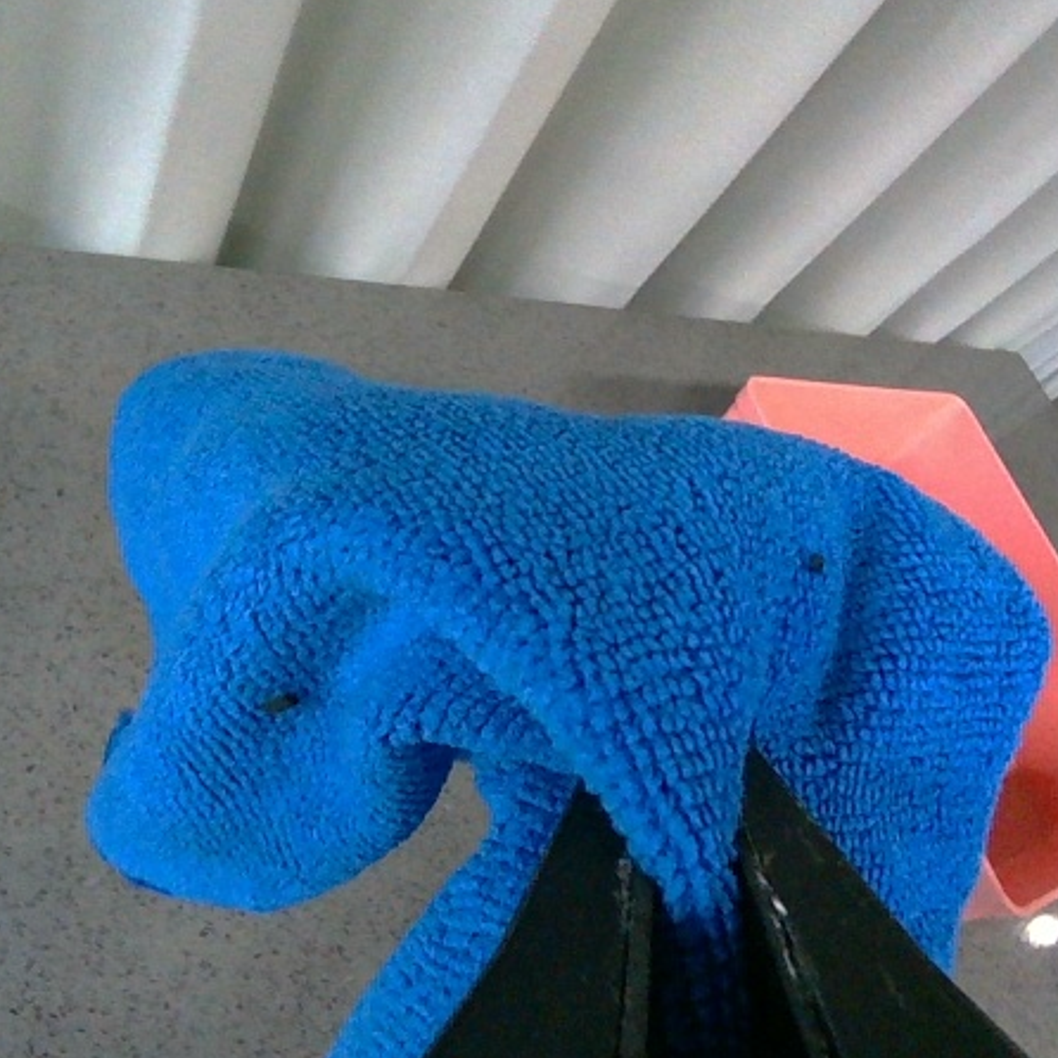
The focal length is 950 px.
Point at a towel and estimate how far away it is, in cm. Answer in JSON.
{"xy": [532, 610], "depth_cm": 8.2}
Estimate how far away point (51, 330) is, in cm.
46.4
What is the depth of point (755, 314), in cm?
78.2
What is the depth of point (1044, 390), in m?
1.043
